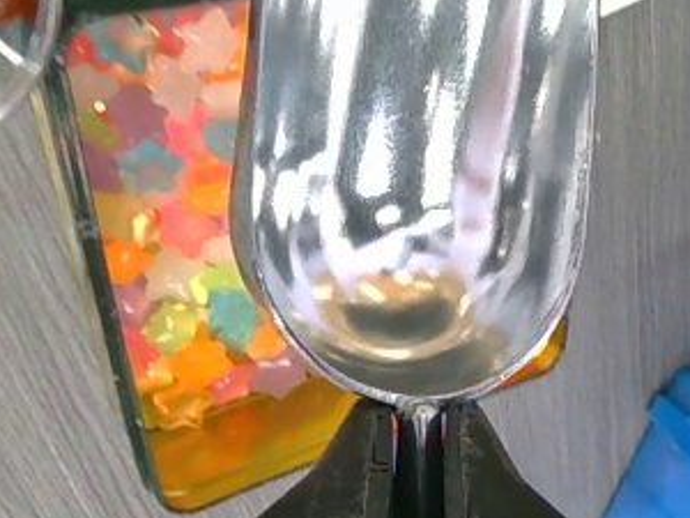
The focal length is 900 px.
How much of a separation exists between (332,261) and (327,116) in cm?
2.1

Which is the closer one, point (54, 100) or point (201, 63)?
point (54, 100)

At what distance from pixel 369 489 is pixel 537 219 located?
0.05 metres

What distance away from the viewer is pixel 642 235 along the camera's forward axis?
1.424 feet

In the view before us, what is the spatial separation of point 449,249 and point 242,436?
232mm

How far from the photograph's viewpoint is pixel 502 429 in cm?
45.1

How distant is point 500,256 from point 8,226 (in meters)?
0.21

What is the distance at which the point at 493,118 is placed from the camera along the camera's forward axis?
13.0cm

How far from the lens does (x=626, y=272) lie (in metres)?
0.44

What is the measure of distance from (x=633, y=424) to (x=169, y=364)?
295 mm

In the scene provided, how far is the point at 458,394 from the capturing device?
0.430ft

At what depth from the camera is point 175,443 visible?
338 mm

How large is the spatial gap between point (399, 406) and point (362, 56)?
50 millimetres

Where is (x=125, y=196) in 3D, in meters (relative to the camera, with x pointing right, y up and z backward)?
(-0.067, 0.019, -0.290)

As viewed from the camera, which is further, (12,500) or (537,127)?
(12,500)

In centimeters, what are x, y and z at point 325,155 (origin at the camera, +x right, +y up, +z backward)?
(-0.3, 1.5, -13.1)

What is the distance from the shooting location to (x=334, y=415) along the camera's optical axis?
14.09 inches

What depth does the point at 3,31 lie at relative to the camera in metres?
0.25

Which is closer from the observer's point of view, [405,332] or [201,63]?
[405,332]

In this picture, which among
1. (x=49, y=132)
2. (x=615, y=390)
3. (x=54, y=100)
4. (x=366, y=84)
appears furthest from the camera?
(x=615, y=390)

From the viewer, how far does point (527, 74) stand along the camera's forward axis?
12.9cm

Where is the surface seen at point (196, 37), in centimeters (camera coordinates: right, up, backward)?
(-4.3, 6.6, -27.9)

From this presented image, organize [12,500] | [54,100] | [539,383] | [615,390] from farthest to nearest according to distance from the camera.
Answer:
1. [615,390]
2. [539,383]
3. [12,500]
4. [54,100]
